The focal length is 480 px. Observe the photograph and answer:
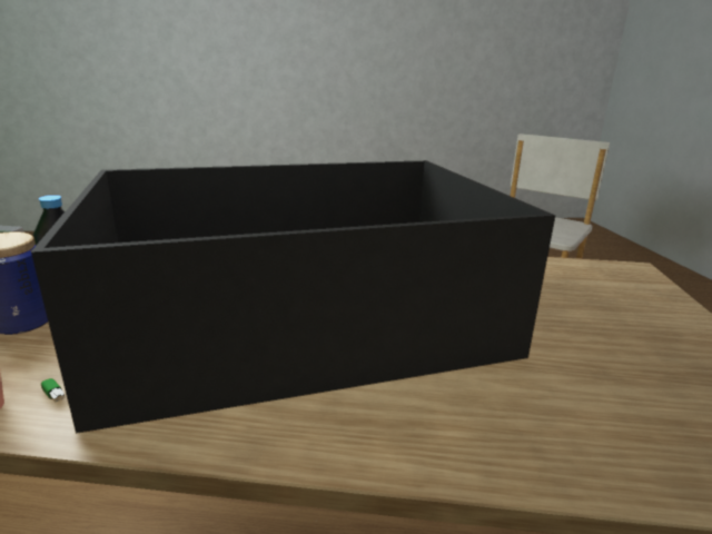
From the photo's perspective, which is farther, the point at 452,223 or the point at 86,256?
the point at 452,223

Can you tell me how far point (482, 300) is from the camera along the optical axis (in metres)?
0.651

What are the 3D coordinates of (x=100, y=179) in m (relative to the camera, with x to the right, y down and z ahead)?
(-0.402, -0.138, 0.763)

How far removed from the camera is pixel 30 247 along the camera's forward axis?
727 mm

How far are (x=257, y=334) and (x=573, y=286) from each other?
0.677 meters

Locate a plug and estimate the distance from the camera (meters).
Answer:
(52, 389), 0.599 meters

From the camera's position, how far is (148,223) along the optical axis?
2.829 feet

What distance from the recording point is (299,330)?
584mm

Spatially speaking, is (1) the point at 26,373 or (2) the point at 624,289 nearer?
(1) the point at 26,373

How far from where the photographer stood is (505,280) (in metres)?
0.650

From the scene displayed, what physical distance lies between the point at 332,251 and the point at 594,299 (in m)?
0.597

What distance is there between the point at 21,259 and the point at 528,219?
2.362ft

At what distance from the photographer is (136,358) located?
1.759ft

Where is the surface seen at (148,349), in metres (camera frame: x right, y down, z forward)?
(-0.230, 0.092, 0.536)

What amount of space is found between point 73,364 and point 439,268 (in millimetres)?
430

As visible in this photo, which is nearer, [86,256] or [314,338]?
[86,256]

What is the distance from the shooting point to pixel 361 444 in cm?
54.5

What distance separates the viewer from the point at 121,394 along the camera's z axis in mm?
547
